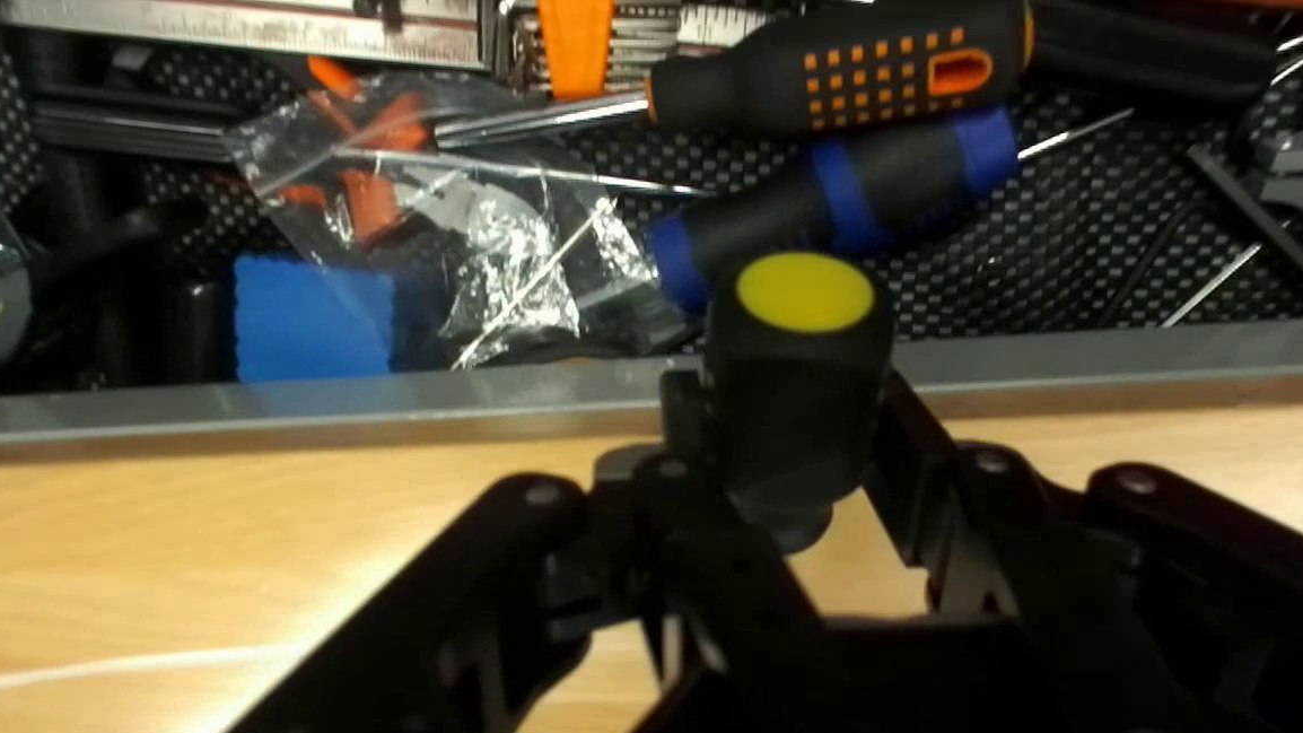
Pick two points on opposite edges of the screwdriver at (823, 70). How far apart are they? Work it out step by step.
Real size ≈ 18.2 cm
Opposite edges: (436, 127), (1033, 40)
Size in the image = √((1033 - 436)² + (127 - 40)²) = 603 px
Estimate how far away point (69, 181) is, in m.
0.283
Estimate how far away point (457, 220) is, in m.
0.285
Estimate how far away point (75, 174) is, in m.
0.282
